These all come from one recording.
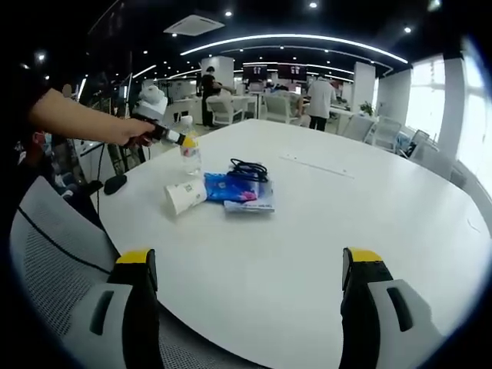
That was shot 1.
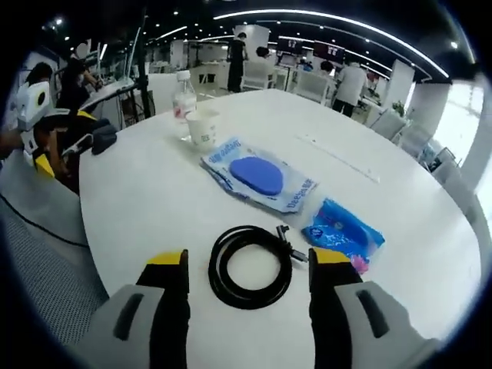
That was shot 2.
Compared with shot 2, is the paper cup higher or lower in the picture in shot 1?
Lower.

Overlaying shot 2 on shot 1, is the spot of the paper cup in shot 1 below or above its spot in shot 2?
Below.

